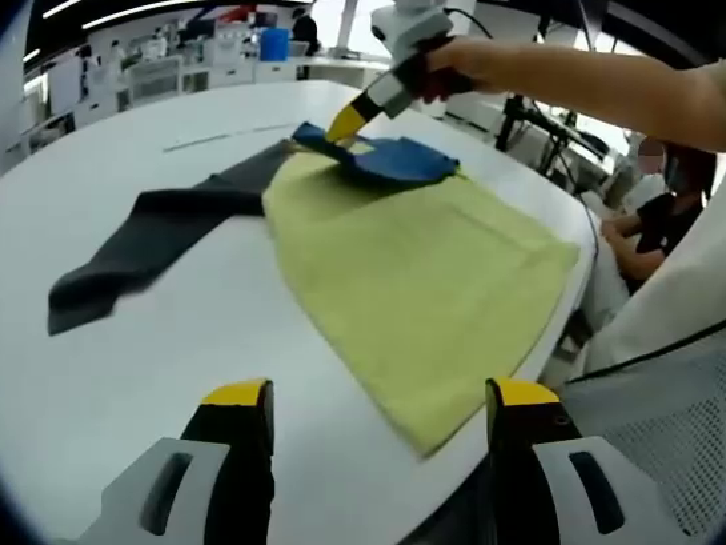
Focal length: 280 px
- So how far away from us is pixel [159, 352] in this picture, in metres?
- about 0.154 metres
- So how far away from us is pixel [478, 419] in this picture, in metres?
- about 0.162 metres
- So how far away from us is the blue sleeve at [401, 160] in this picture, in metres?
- about 0.419 metres
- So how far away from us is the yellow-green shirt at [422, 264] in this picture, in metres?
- about 0.261 metres
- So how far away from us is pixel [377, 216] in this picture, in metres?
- about 0.304 metres
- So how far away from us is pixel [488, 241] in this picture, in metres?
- about 0.309 metres
